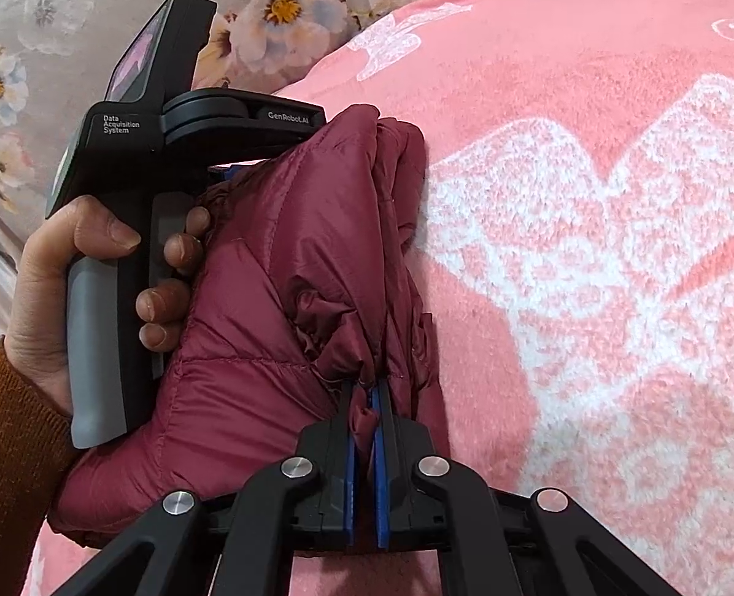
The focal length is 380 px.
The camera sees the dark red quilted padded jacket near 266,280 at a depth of 14.3 cm.
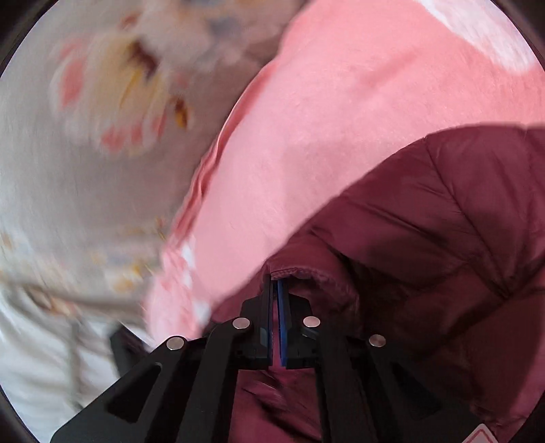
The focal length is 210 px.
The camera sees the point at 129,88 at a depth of 16.8 cm.
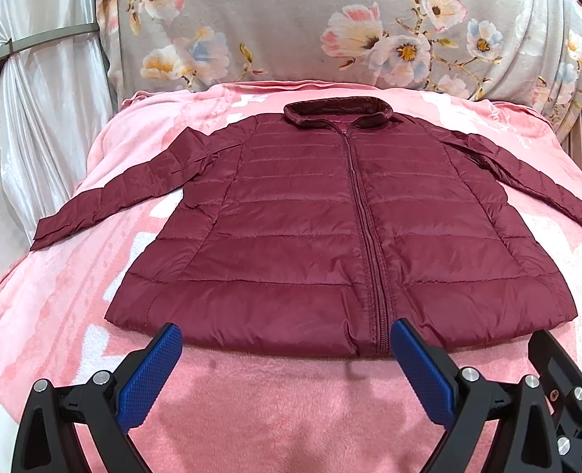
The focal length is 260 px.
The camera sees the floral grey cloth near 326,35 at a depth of 54.7 cm.
